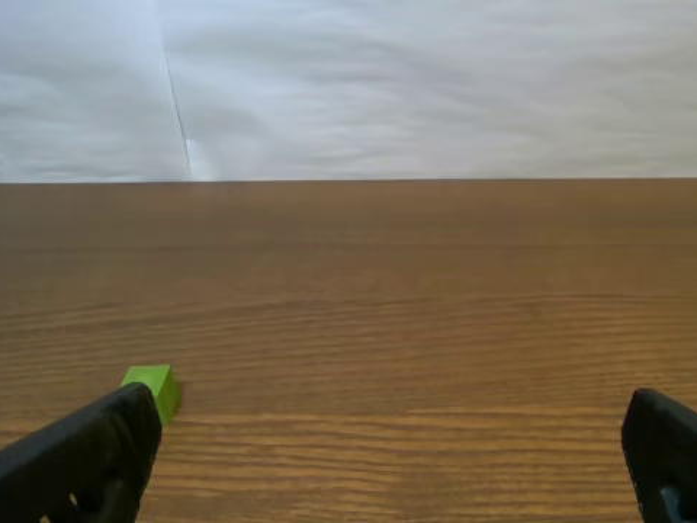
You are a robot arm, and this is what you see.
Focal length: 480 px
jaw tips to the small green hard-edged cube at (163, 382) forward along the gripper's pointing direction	15.1 centimeters
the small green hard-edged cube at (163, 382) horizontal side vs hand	left
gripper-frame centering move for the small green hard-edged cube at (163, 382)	left 14.4 centimeters, then down 13.1 centimeters
